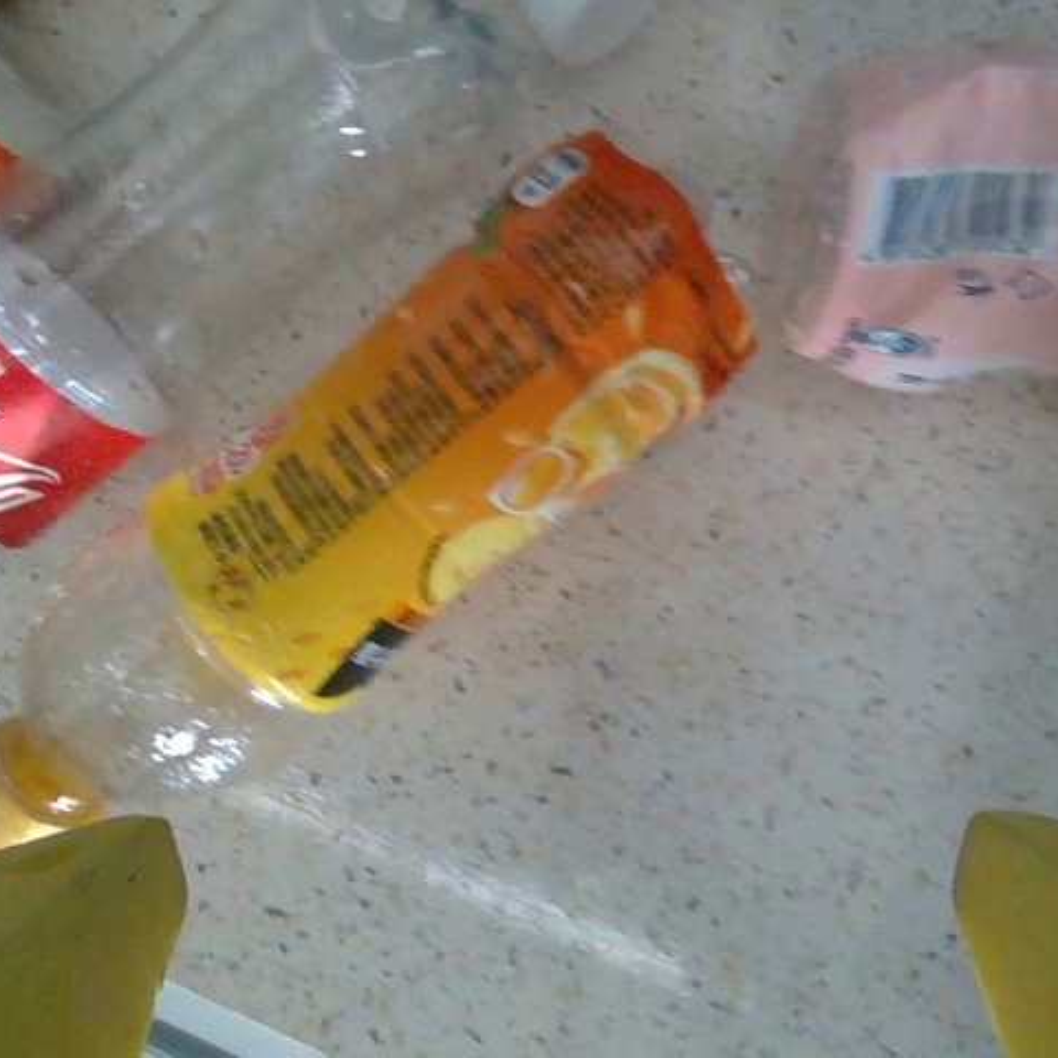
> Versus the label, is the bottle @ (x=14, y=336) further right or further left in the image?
left
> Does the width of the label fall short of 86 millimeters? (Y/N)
Y.
